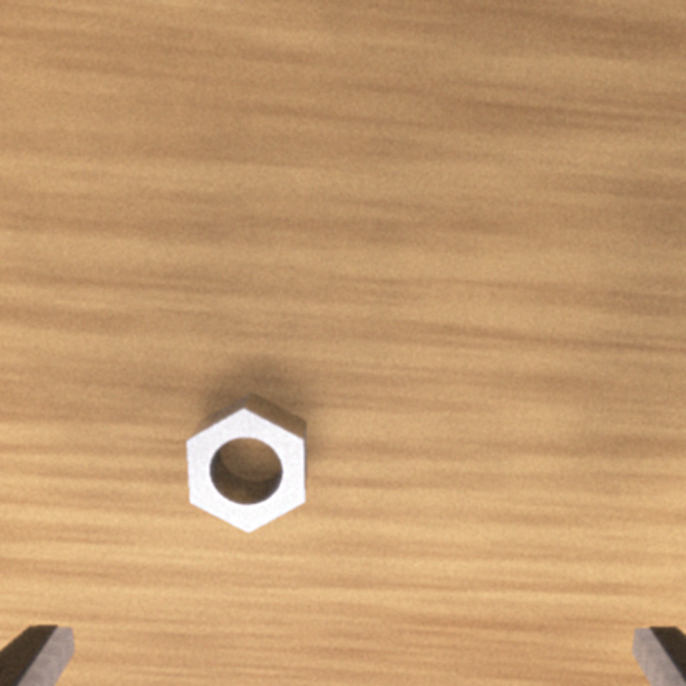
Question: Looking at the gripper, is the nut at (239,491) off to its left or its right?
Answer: Left, no doubt.

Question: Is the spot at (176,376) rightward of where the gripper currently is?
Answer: no

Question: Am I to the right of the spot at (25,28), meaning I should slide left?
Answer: yes

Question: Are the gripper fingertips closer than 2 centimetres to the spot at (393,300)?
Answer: no

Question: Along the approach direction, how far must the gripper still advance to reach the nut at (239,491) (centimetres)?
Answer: Roughly 2.6 centimetres ahead of the tips.

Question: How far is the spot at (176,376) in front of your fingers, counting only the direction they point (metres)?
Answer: 0.031 metres or so.

